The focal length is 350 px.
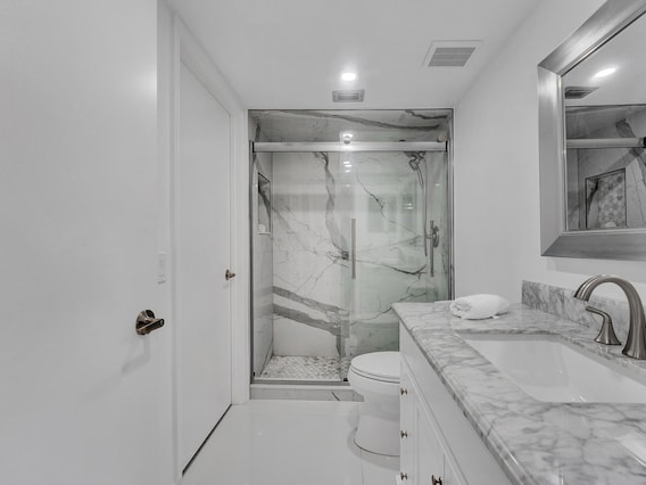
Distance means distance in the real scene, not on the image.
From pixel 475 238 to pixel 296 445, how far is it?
1661mm

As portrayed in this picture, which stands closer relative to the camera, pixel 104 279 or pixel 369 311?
pixel 104 279

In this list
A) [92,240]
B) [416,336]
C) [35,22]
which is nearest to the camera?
[35,22]

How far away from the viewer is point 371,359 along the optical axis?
2.27m

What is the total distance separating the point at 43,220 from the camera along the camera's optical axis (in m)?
0.66

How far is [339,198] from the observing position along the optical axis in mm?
2755

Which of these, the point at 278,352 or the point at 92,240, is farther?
the point at 278,352

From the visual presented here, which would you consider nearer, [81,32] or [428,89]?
[81,32]

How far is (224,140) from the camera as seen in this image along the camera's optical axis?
7.92 feet

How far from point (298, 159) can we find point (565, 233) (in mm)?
2514

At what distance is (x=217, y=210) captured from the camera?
2.27 metres

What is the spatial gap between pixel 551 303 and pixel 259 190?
90.1 inches

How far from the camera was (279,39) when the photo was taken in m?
1.76

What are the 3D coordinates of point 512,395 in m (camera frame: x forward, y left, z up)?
(0.66, -0.35, -0.28)

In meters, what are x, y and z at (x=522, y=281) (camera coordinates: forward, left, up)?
(1.64, -0.92, -0.18)

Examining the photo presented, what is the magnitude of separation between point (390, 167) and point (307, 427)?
191 centimetres

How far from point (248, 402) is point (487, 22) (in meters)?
2.73

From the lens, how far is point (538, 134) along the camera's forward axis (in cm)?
148

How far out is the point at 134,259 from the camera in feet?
3.15

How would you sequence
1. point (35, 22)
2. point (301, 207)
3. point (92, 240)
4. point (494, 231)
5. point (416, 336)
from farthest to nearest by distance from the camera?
1. point (301, 207)
2. point (494, 231)
3. point (416, 336)
4. point (92, 240)
5. point (35, 22)

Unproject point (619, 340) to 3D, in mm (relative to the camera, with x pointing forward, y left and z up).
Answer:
(976, -820, -272)

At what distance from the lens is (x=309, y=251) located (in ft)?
11.3

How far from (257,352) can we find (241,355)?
31cm
